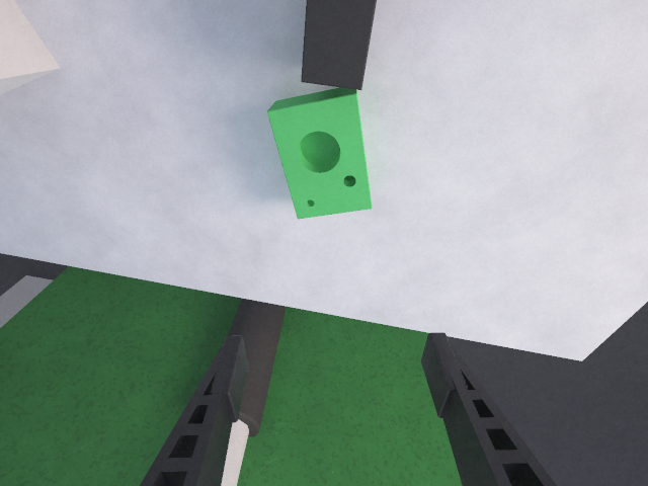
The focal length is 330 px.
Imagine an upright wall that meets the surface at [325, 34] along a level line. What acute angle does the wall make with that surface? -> 90 degrees
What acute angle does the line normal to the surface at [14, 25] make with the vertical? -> 90 degrees
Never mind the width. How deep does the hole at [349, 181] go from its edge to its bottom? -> 1.0 cm
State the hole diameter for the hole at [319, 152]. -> 2.8 cm
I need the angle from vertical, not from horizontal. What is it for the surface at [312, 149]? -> 90 degrees
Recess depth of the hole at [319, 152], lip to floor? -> 1.3 cm
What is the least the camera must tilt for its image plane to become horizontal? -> 35 degrees
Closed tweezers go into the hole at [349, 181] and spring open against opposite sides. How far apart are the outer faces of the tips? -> 0.8 cm
